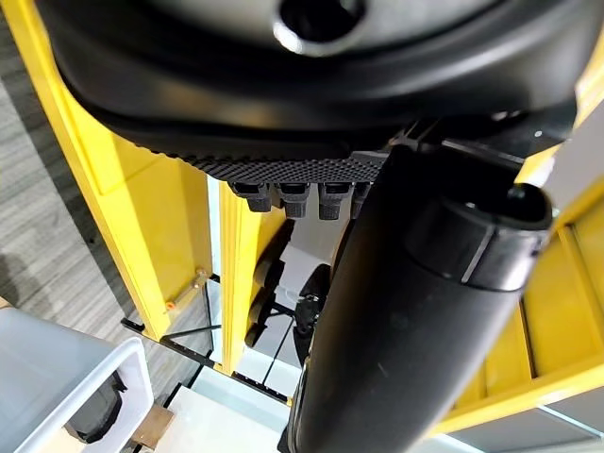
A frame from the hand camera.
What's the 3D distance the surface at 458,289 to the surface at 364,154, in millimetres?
around 46 millimetres
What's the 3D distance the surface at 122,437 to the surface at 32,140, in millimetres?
around 820 millimetres
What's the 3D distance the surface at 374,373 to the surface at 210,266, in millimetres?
around 1497 millimetres
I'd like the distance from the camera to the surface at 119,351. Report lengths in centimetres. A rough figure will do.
around 59 centimetres
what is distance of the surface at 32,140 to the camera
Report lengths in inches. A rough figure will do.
around 27 inches
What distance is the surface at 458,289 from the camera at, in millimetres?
around 55 millimetres
